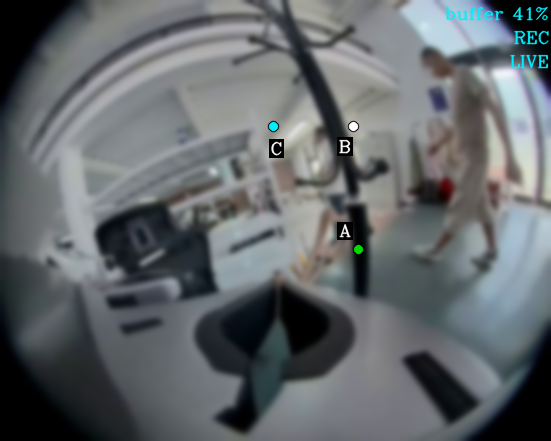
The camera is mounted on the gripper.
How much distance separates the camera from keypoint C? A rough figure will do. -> 3.2 m
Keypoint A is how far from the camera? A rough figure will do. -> 0.3 m
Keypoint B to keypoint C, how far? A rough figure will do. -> 2.4 m
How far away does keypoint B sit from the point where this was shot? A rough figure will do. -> 3.1 m
